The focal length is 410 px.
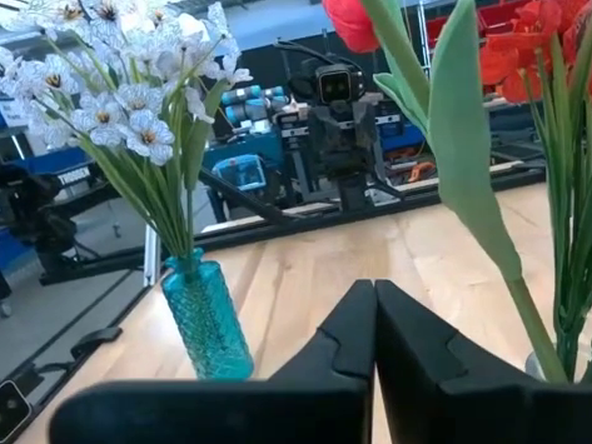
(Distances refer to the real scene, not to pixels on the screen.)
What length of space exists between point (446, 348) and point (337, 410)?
3.8 cm

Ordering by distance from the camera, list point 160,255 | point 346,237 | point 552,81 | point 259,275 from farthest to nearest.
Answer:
1. point 160,255
2. point 346,237
3. point 259,275
4. point 552,81

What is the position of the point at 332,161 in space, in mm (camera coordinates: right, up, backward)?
(67, 108, -727)

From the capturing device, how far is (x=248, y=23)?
12.093 feet

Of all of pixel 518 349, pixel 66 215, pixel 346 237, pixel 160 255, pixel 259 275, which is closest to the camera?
pixel 518 349

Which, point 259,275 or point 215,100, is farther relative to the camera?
point 259,275

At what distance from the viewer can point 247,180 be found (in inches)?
100.93

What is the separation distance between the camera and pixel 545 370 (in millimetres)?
158

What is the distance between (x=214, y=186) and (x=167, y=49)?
1.528 feet

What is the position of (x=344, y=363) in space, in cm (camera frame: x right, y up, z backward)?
(0.8, -2.2, -6.2)

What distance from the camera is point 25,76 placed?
29.4 cm

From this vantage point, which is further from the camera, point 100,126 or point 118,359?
point 118,359

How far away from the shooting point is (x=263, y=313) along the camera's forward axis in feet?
1.669

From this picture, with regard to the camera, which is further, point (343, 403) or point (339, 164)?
point (339, 164)

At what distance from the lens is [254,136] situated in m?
2.607

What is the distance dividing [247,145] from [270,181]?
0.929 ft

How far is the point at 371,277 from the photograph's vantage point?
1.721 ft

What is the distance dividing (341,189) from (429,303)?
359 millimetres

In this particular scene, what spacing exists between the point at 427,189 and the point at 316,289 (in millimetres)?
363

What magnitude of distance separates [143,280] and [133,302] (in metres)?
0.077

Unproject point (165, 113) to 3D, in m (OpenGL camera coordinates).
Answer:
(-0.092, 0.078, -0.299)

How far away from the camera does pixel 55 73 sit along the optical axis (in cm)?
29.5

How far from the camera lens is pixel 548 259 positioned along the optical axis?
1.470ft
